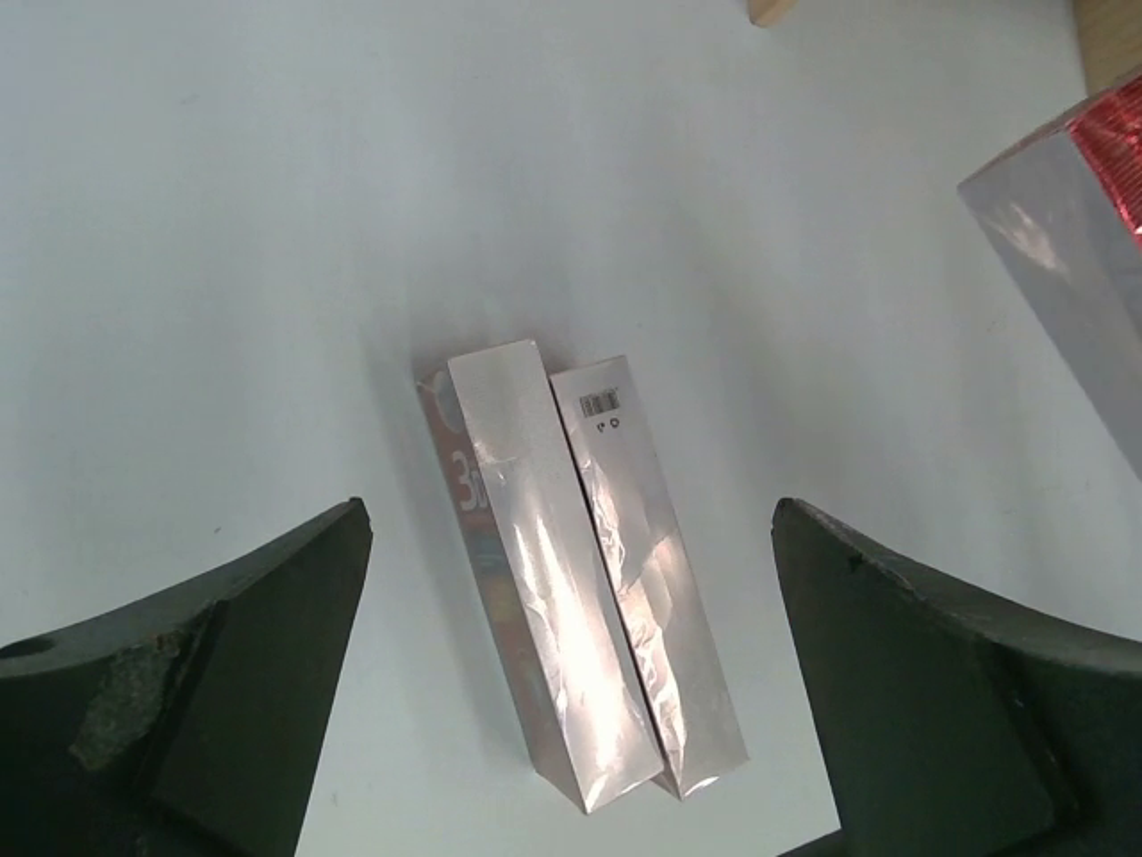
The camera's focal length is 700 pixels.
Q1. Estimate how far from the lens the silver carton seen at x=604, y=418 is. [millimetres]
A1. 311

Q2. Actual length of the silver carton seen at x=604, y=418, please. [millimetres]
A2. 194

